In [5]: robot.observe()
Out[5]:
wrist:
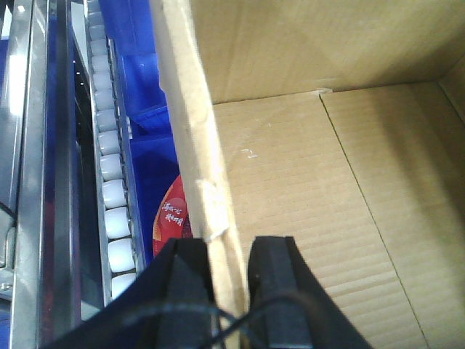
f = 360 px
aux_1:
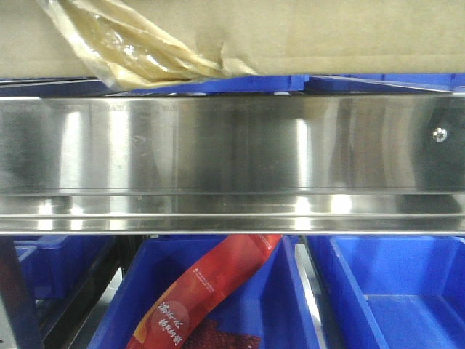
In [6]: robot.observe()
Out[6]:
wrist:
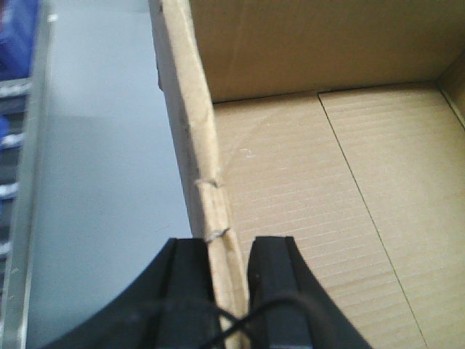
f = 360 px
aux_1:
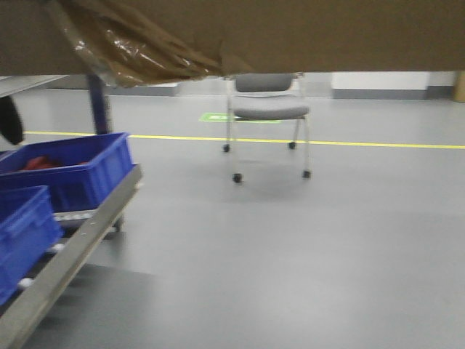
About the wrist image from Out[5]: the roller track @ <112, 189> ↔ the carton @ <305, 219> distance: 23.6 cm
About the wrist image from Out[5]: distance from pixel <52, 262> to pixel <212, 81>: 24.8 cm
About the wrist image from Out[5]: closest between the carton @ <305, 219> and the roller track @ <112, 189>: the carton
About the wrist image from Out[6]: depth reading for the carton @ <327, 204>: 31.8 cm
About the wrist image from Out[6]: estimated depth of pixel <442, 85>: 39.5 cm
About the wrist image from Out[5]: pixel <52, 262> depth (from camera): 37.4 cm
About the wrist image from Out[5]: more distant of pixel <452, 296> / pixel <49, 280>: pixel <49, 280>
